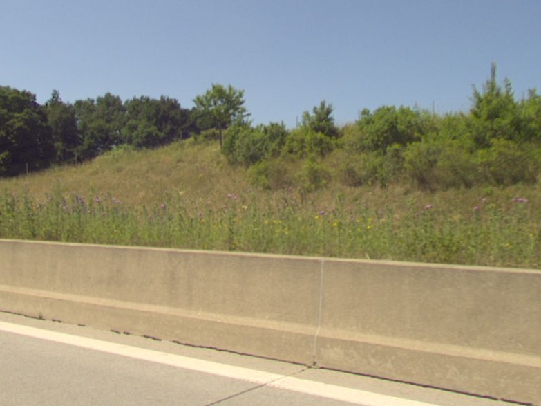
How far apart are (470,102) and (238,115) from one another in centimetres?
1595

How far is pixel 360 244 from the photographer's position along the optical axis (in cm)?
756

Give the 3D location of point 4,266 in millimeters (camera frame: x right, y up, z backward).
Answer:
(-3554, -833, -8862)

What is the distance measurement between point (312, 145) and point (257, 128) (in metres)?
4.61

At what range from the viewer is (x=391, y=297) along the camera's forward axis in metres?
5.83

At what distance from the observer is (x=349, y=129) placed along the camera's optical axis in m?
45.3

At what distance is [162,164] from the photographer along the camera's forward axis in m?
51.7

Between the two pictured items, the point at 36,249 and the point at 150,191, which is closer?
the point at 36,249

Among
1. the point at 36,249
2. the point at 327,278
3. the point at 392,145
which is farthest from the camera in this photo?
the point at 392,145

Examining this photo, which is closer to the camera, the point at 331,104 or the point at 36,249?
the point at 36,249

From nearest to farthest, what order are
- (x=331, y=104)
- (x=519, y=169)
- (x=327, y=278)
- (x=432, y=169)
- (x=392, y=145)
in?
(x=327, y=278)
(x=519, y=169)
(x=432, y=169)
(x=392, y=145)
(x=331, y=104)

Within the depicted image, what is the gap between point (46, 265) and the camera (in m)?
8.37

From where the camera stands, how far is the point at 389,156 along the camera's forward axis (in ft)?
126

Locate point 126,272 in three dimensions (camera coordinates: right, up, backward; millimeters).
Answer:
(-1611, -755, -7543)

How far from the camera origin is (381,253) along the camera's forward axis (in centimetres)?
705

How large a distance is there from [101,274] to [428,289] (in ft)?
12.5

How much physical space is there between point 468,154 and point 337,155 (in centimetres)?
699

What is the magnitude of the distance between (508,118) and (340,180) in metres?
8.90

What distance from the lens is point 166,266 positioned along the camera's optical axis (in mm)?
7290

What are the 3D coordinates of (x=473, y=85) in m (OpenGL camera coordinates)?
(11.01, 6.29, -39.70)

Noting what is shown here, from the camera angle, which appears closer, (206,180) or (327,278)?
(327,278)

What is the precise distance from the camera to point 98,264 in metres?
7.84

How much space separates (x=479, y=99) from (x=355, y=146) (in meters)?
7.41
